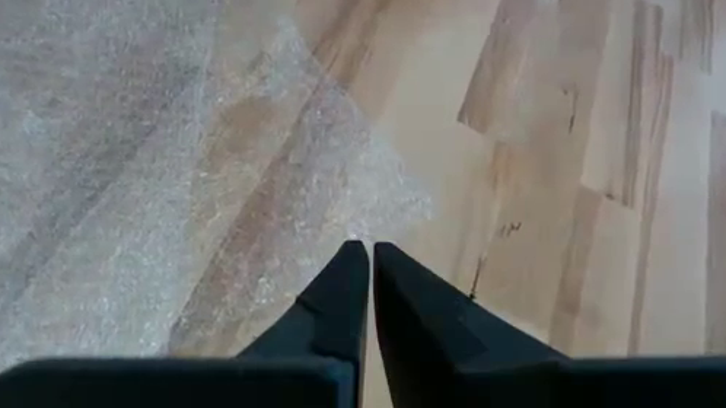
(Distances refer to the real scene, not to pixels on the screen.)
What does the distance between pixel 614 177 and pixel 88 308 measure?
0.323 meters

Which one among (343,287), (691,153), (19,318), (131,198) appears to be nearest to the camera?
(343,287)

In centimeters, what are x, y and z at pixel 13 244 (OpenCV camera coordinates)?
(-17.3, 2.0, 22.1)

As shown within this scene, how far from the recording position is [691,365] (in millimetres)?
38

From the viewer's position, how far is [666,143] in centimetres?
34.6

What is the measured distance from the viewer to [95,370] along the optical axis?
0.033 m

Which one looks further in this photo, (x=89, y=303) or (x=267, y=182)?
(x=267, y=182)

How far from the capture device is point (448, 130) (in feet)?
1.012

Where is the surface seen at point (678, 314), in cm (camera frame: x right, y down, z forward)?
(18.5, 6.4, 29.1)

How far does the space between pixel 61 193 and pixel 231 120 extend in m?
0.099

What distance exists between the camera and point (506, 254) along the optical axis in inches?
11.07

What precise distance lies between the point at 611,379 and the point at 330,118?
0.875 ft

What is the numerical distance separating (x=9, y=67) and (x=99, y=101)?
5.7 cm

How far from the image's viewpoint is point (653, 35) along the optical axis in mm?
393

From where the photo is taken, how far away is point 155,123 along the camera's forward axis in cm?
26.4

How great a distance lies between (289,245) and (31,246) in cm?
12.8

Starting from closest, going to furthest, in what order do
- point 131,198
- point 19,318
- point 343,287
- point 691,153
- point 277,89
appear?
point 343,287 < point 19,318 < point 131,198 < point 277,89 < point 691,153

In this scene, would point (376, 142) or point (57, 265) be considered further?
point (376, 142)

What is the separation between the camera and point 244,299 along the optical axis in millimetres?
237

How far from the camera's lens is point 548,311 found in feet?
0.894

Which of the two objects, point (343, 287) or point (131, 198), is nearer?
point (343, 287)

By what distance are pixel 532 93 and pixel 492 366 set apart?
31.4cm

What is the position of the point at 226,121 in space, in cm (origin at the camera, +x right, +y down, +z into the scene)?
(-8.2, -4.9, 27.5)
